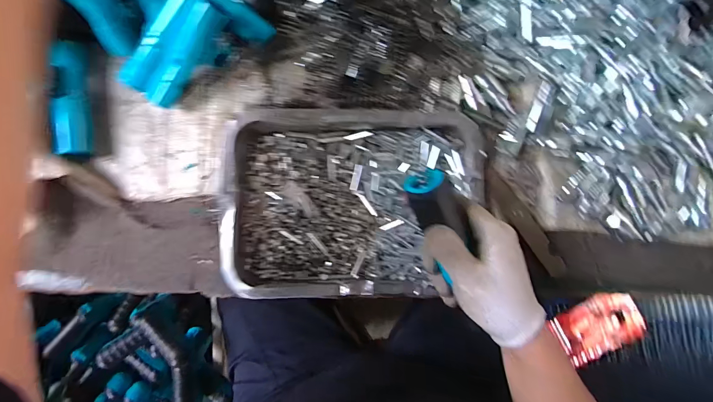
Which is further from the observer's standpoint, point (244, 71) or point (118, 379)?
point (118, 379)

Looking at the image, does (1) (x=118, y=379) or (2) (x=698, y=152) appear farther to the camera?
(1) (x=118, y=379)

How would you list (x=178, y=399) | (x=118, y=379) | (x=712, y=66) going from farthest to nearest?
(x=118, y=379)
(x=178, y=399)
(x=712, y=66)

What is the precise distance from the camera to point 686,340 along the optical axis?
0.717 m

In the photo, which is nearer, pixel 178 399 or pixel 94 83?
pixel 94 83

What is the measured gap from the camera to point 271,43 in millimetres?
389

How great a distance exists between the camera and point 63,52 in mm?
380

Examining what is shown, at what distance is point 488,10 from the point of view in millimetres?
382

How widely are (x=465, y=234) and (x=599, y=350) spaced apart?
418 mm

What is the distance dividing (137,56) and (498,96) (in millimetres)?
376

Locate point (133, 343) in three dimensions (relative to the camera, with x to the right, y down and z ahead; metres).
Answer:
(-0.373, 0.238, 0.607)

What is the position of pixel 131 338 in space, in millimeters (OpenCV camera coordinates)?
(-376, 230, 607)

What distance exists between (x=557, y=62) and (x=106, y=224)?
0.511 meters

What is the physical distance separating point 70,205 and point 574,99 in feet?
1.758

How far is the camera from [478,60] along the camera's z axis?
1.237 ft

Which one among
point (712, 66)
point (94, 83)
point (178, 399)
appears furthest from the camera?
point (178, 399)

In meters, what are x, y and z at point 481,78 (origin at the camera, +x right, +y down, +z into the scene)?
(0.131, -0.128, 0.379)

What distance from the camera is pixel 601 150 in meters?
0.368

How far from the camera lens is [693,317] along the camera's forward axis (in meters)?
0.698

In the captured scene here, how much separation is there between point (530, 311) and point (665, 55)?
28.0 centimetres

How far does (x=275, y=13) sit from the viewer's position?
1.247ft

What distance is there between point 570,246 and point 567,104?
0.480ft

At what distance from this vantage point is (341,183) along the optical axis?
1.242 ft
